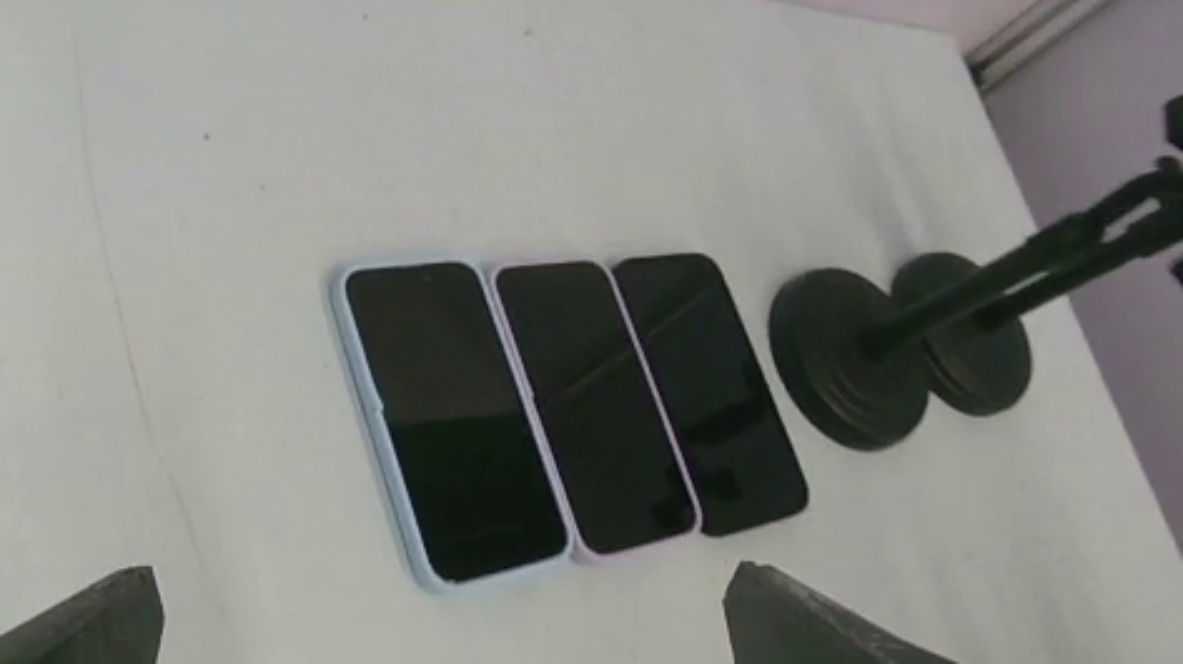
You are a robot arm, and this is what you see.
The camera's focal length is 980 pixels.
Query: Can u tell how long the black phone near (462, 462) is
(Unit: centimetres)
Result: 14.5 cm.
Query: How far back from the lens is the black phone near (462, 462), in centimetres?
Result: It's roughly 42.6 cm from the lens.
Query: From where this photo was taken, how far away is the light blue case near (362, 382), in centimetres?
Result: Roughly 42.3 cm from the viewpoint.
